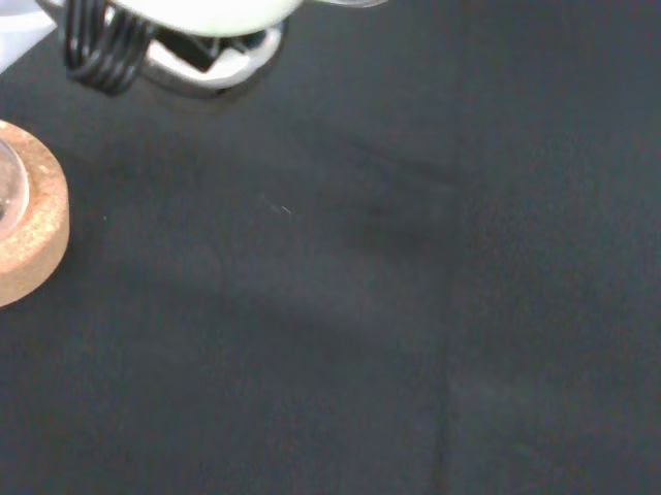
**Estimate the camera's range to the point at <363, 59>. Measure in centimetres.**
The camera is 40.5 centimetres from the point at <363, 59>.

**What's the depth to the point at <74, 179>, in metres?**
Depth: 0.300 metres.

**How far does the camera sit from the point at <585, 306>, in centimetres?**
Maybe 37.2 centimetres.

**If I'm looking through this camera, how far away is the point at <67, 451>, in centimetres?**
About 24.7 centimetres.

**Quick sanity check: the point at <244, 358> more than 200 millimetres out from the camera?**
yes

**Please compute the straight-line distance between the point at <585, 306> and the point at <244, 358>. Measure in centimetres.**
It comes to 20.7 centimetres.

